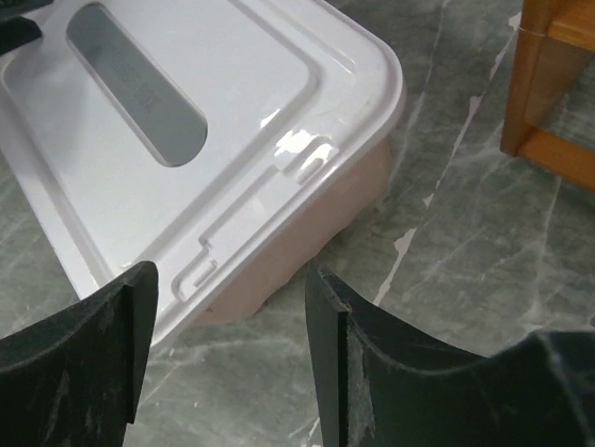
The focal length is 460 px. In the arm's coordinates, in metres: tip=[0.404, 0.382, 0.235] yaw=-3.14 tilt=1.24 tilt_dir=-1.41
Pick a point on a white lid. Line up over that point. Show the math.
White lid: at (207, 53)
Going straight down, the gripper lands at: (365, 331)
Gap right in the picture ≈ -0.047 m
Gap up in the picture ≈ 0.145 m
Picture right, in the arm's axes = (cos(yaw), sin(yaw)) = (cos(-3.14), sin(-3.14)) = (-1.000, -0.002)
Picture up, in the arm's axes = (-sin(yaw), cos(yaw)) = (0.002, -1.000)
Move = gap right · picture right + gap up · picture up = -0.047 · (-1.000, -0.002) + 0.145 · (0.002, -1.000) = (0.047, -0.145) m
New position = tip + move = (0.404, 0.382) + (0.047, -0.145) = (0.451, 0.237) m
Distance to move = √(0.047² + (-0.145)²) = 0.152 m
Lined up to begin with (within 0.02 m)? 0.152 ≥ 0.02, so no
